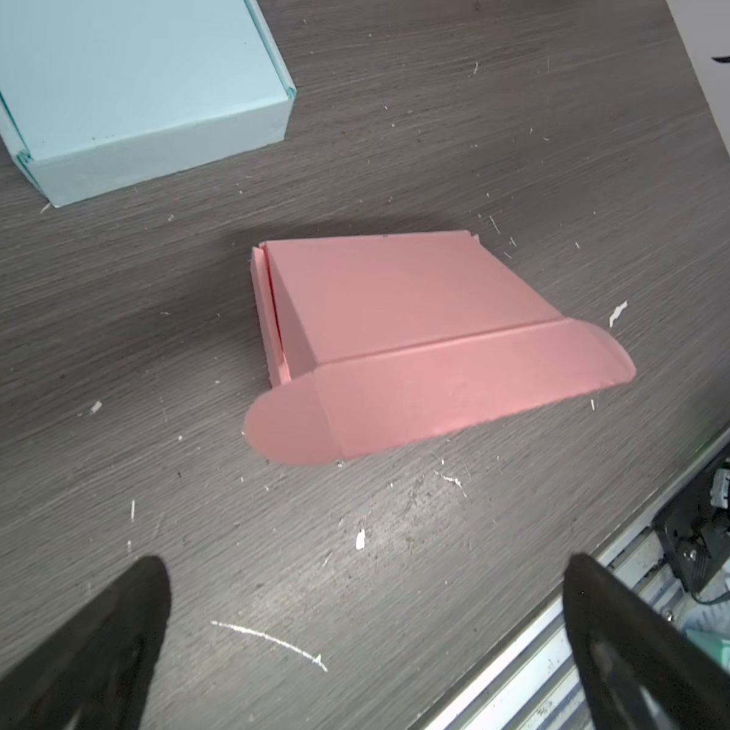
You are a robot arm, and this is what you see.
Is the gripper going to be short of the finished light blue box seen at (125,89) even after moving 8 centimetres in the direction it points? yep
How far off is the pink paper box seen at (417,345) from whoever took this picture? 18.4 centimetres
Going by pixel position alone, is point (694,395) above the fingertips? yep
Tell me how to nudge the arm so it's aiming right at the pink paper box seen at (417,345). right by 2.7 centimetres and up by 0.6 centimetres
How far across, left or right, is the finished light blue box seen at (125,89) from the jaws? left by 12.3 centimetres
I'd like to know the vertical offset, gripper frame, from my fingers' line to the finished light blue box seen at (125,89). up by 10.5 centimetres
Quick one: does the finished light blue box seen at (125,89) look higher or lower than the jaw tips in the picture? higher
